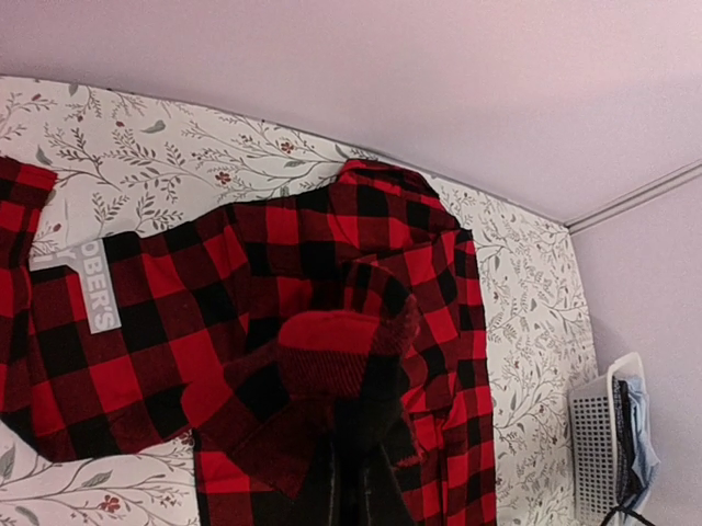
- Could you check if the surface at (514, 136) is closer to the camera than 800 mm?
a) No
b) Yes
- b) Yes
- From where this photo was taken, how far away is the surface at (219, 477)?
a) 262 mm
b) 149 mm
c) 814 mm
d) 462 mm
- a) 262 mm
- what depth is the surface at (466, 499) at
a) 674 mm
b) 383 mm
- b) 383 mm
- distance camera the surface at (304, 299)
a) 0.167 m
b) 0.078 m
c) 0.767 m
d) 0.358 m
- d) 0.358 m
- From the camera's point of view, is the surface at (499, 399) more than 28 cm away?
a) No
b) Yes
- b) Yes
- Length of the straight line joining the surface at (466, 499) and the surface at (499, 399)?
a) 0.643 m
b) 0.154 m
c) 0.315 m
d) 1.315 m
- b) 0.154 m
